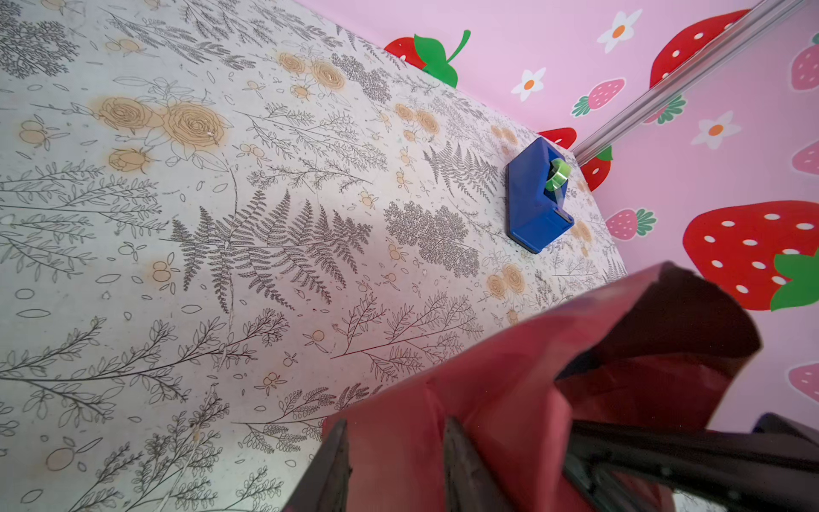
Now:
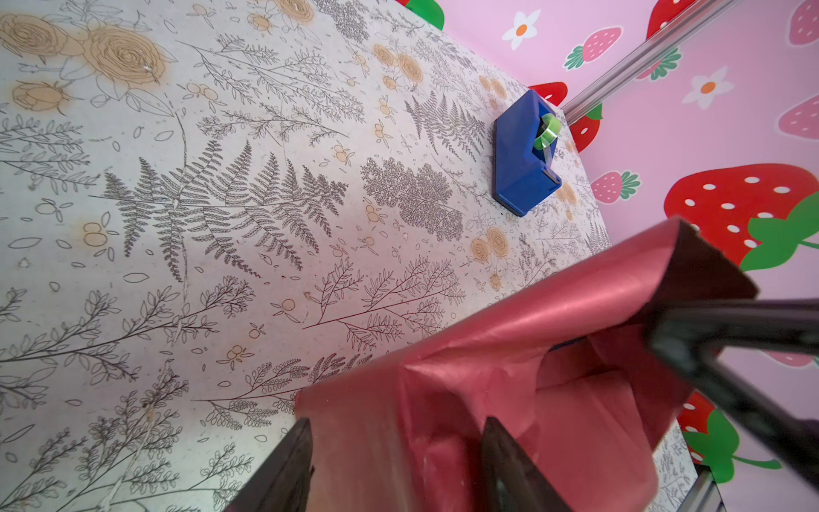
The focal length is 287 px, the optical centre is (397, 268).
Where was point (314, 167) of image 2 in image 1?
[342, 211]
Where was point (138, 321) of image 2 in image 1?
[191, 347]
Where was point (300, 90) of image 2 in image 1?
[332, 145]
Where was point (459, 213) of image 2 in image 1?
[475, 250]
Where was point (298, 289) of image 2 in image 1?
[327, 321]
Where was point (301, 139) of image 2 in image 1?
[332, 187]
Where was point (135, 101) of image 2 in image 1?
[199, 160]
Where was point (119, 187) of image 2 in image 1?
[183, 232]
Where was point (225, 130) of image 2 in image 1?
[269, 181]
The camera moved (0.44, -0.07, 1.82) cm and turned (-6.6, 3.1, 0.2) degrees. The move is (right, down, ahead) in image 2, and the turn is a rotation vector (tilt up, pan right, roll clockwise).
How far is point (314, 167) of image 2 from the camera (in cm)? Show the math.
In image 1: (342, 211)
Lens distortion: small
With the camera's turn undone = (342, 211) rotated by (6.6, -3.1, -0.2) degrees = (323, 175)
Disparity in x = 323 - 314 = 9 px, too small to triangulate
Estimated depth ≈ 24.8 cm
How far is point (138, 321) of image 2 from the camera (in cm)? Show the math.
In image 1: (191, 347)
Lens distortion: small
With the camera's turn undone = (191, 347) rotated by (6.6, -3.1, -0.2) degrees = (172, 316)
Disparity in x = 172 - 138 = 34 px
Pixels from centre = 172 - 397 = -225 px
Depth = (focal length * move right - pixels from centre * move ahead) / disparity = (287 * 0.44 - (-225) * 1.82) / 34 = (126.28 - (-409.5)) / 34 = 535.78 / 34 = 15.8 cm
